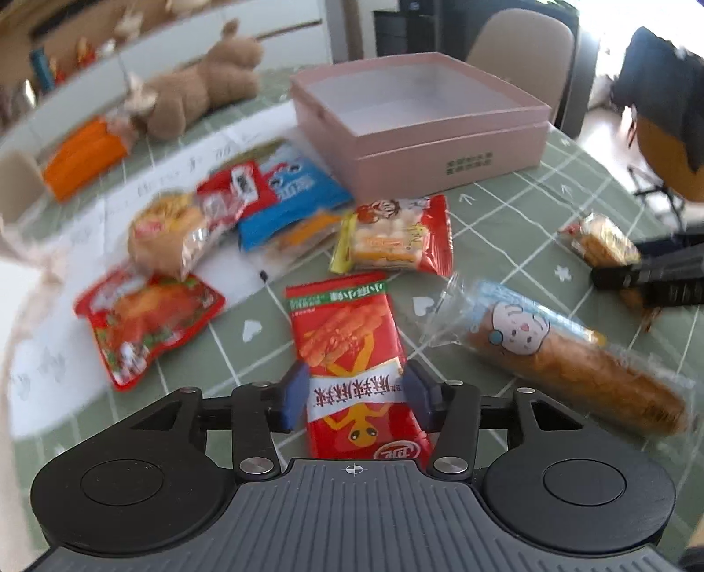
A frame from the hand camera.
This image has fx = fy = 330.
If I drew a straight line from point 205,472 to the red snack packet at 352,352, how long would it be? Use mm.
approximately 118 millimetres
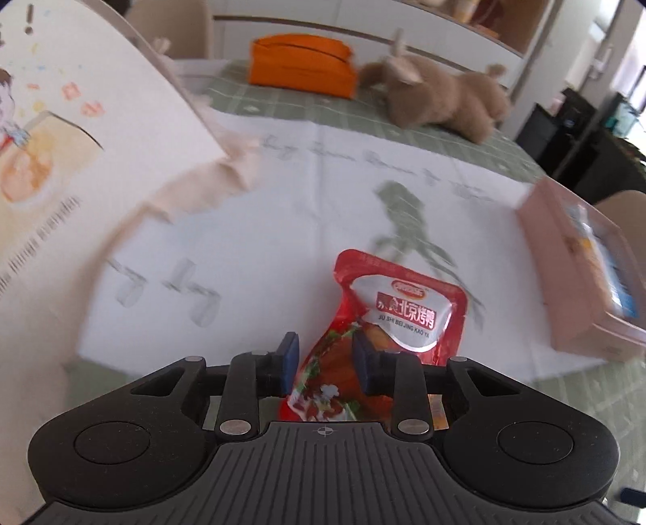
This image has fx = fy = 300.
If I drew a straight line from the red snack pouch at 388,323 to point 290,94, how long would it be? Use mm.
approximately 356 millimetres
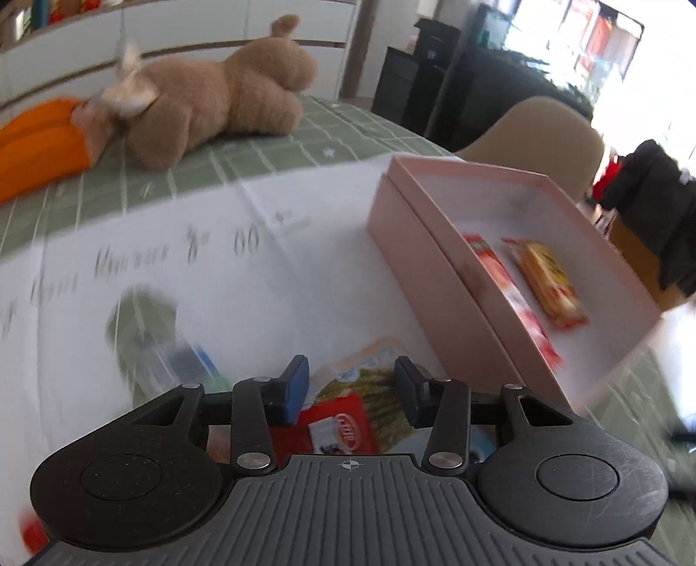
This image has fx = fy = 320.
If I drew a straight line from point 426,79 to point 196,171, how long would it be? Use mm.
approximately 2030 millimetres
